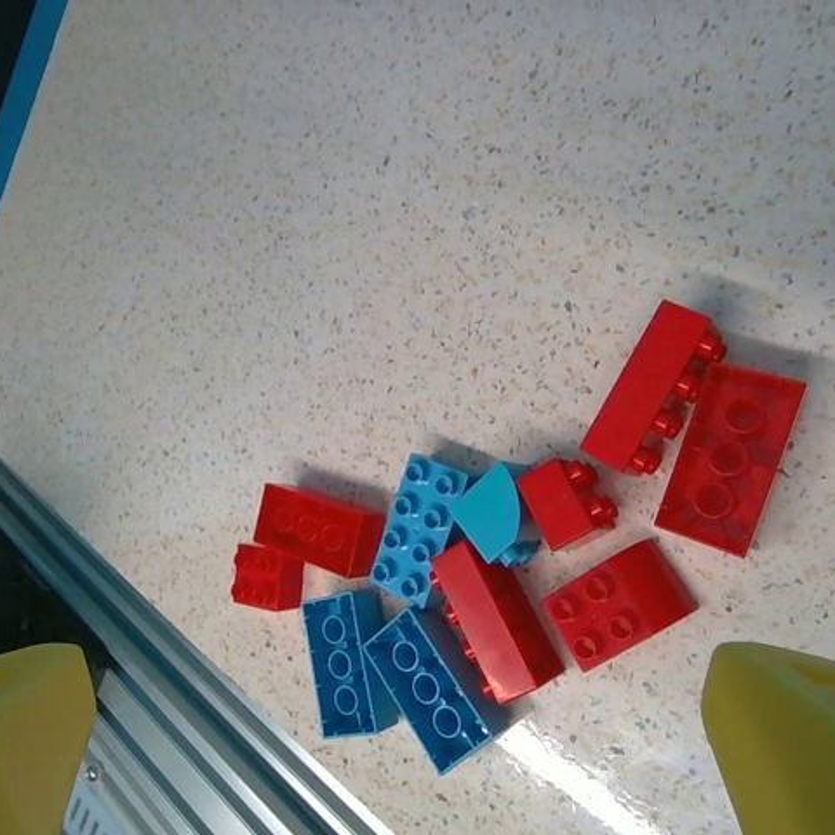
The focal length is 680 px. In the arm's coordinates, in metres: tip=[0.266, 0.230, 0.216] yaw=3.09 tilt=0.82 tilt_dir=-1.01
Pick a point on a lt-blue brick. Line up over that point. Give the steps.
Lt-blue brick: at (354, 700)
Spot straight below the gripper: (665, 592)
Error right in the image: about -0.140 m
Error up in the image: about -0.051 m
Image right, in the arm's axes = (cos(yaw), sin(yaw)) = (cos(3.09), sin(3.09)) = (-0.999, 0.052)
Image up, in the arm's axes = (-sin(yaw), cos(yaw)) = (-0.052, -0.999)
Move = error right * image right + error up * image up = -0.140 * (-0.999, 0.052) + (-0.051) * (-0.052, -0.999) = (0.143, 0.044) m
New position = tip + move = (0.266, 0.230) + (0.143, 0.044) = (0.409, 0.274) m
Distance to move = sqrt(0.143^2 + 0.044^2) = 0.150 m
Lined up to begin with (within 0.02 m)? 0.150 >= 0.02, so no
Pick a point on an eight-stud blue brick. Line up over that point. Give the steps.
Eight-stud blue brick: at (420, 522)
Spot straight below the gripper: (665, 592)
Error right in the image: about -0.102 m
Error up in the image: about 0.029 m
Image right, in the arm's axes = (cos(yaw), sin(yaw)) = (cos(3.09), sin(3.09)) = (-0.999, 0.052)
Image up, in the arm's axes = (-sin(yaw), cos(yaw)) = (-0.052, -0.999)
Move = error right * image right + error up * image up = -0.102 * (-0.999, 0.052) + 0.029 * (-0.052, -0.999) = (0.100, -0.034) m
New position = tip + move = (0.266, 0.230) + (0.100, -0.034) = (0.366, 0.196) m
Distance to move = sqrt(0.100^2 + (-0.034)^2) = 0.106 m
Lined up to begin with (within 0.02 m)? 0.106 >= 0.02, so no
